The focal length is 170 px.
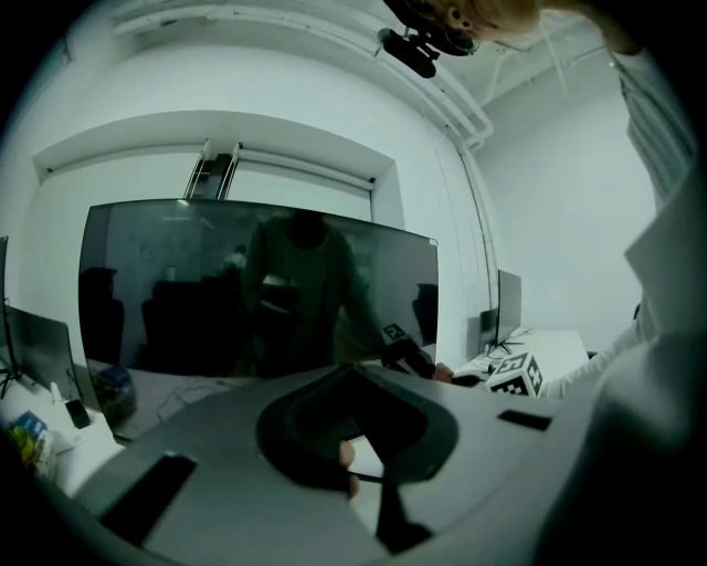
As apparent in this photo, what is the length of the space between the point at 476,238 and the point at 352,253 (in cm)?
143.0

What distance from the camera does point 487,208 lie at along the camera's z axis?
1260mm

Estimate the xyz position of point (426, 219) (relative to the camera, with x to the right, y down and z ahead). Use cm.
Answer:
(38.2, -32.4, 78.8)

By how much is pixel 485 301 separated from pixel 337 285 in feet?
4.74

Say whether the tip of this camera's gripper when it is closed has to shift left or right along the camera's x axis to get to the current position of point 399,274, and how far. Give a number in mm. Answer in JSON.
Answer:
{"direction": "right", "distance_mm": 70}

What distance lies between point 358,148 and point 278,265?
76.1 centimetres

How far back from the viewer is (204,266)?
152 millimetres

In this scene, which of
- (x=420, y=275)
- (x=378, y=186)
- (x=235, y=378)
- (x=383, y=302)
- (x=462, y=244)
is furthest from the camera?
(x=462, y=244)

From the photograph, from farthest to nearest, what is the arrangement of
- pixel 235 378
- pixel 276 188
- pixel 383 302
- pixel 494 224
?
pixel 494 224
pixel 276 188
pixel 383 302
pixel 235 378

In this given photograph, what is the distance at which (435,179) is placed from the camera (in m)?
0.93

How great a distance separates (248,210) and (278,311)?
129 millimetres

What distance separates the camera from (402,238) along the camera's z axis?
0.28 meters

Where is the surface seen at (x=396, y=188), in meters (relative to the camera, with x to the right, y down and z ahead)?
(0.206, -0.449, 0.722)

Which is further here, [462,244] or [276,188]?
[462,244]

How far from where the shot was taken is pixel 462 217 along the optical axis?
1066 mm

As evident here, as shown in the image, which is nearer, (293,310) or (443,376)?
(293,310)

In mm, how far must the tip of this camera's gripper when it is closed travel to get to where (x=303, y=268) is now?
135

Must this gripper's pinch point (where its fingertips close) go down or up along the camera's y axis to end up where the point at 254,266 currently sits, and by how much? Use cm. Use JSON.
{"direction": "up", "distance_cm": 7.1}

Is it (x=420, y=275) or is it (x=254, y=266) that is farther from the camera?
(x=420, y=275)

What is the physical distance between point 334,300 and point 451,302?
2.759 ft

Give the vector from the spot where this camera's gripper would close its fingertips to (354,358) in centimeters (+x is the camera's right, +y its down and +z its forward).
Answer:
(-0.6, 5.5, 11.3)

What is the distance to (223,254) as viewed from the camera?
162 millimetres

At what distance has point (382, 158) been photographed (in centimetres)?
70.8

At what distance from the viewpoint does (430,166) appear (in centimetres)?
92.7

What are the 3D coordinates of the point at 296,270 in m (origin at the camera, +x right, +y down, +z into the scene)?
(-0.069, -0.015, 0.198)

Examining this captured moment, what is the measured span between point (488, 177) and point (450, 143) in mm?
595

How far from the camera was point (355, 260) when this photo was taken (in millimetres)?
235
